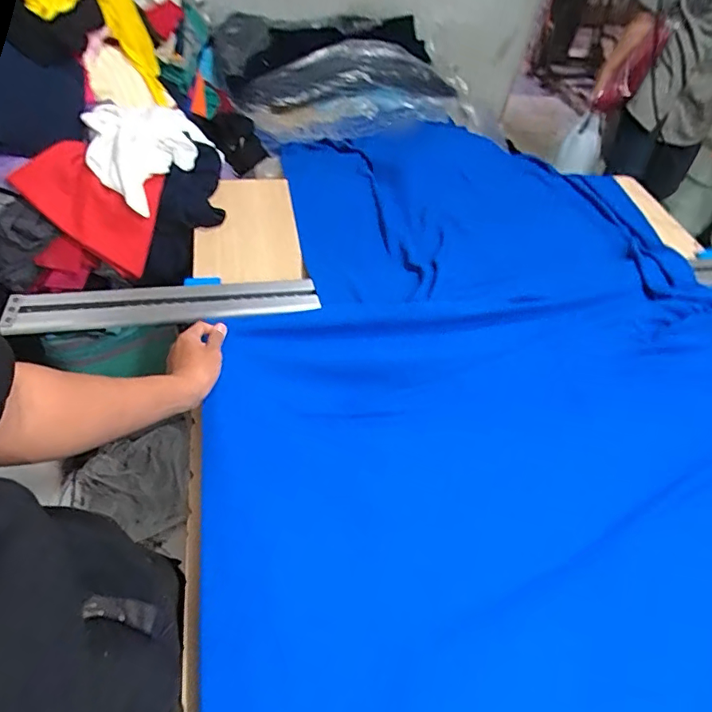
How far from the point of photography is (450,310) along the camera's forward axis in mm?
898

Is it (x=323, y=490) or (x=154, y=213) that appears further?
(x=154, y=213)

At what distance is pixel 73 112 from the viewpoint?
1040mm

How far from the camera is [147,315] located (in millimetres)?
882

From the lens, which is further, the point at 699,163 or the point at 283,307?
the point at 699,163

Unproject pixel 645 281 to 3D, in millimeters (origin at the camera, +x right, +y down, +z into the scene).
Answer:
(587, -151, 1002)

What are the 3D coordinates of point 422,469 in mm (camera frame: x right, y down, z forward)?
(102, 174, 760)

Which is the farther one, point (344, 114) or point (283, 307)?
point (344, 114)

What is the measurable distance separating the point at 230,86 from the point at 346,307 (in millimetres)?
1672

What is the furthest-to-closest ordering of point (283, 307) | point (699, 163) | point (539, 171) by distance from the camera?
point (699, 163)
point (539, 171)
point (283, 307)

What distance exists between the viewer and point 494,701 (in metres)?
0.593

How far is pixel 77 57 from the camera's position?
1048 millimetres

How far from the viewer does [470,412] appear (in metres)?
0.792

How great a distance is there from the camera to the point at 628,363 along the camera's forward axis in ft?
2.944

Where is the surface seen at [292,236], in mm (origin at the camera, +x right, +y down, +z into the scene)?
(-135, -255, 1053)

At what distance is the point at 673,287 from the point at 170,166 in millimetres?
1075

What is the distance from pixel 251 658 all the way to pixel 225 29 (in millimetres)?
2737

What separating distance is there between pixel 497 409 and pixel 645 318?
389 mm

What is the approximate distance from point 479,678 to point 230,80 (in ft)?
7.513

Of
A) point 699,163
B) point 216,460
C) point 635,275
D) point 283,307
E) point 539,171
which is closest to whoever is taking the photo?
point 216,460

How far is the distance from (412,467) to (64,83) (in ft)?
3.420

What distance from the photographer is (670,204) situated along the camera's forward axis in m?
2.180

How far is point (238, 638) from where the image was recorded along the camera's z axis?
61.8 centimetres
